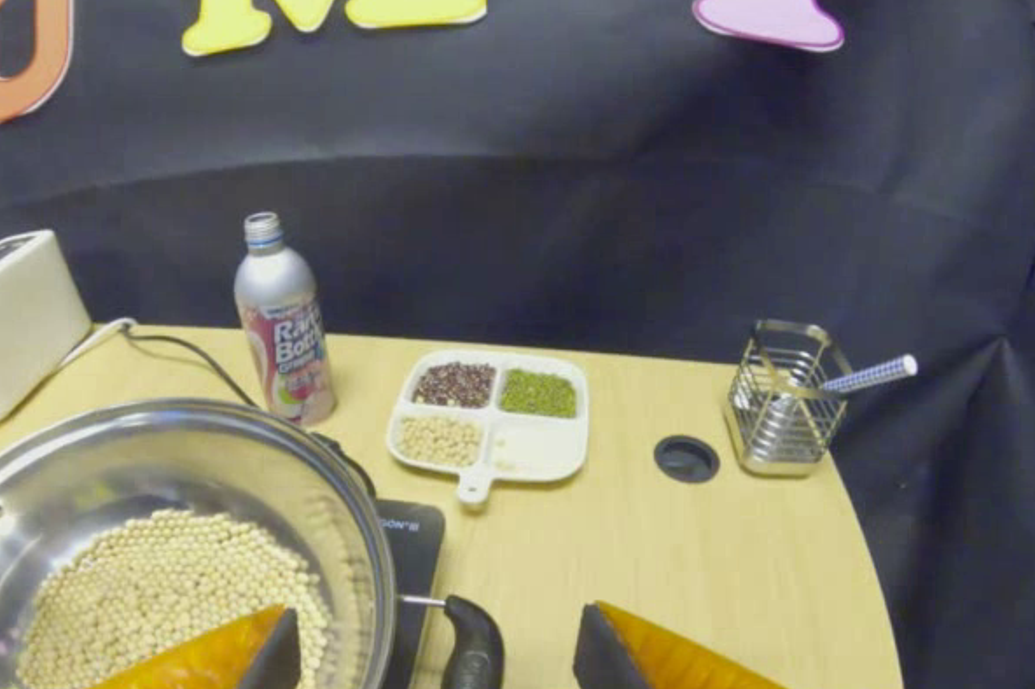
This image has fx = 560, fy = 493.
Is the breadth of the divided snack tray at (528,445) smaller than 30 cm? yes
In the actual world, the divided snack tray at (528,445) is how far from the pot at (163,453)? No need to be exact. around 26 cm
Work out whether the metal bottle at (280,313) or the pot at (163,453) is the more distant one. the metal bottle
